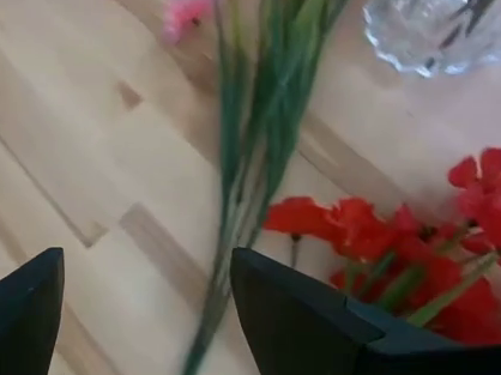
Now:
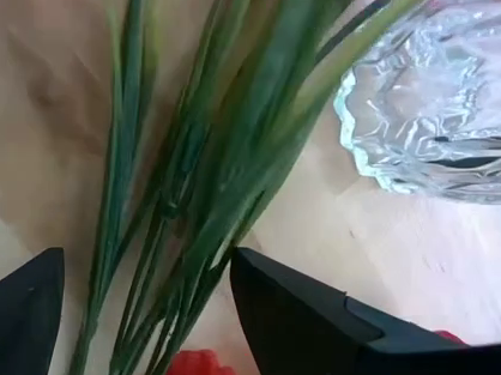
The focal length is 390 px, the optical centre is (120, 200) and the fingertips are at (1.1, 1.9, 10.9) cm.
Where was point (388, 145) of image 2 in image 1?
[414, 50]
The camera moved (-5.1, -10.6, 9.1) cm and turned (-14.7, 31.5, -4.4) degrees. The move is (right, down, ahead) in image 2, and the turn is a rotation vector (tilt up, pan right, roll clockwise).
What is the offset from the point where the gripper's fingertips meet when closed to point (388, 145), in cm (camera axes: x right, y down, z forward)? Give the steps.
Same point in image 1: (414, 50)
Lens distortion: small
Without the rotation = (414, 50) rotated by (14.7, -31.5, 4.4) degrees = (185, -17)
Shift in x = 185 - 388 = -203 px
Pixels from centre = 185 - 120 = 65 px
Depth = (focal length * move right - pixels from centre * move ahead) / shift = (390 * (-5.1) - 65 * 9.1) / (-203) = (-1989 - 591.5) / (-203) = -2580.5 / (-203) = 12.7 cm
Right of the camera ~ 8.9 cm
Down from the camera ~ -1.8 cm
Offset = (right, down, depth) - fingertips = (8.9, -1.8, 12.7) - (1.1, 1.9, 10.9) = (7.8, -3.7, 1.8) cm
Would the fingertips close on that exact spot? no
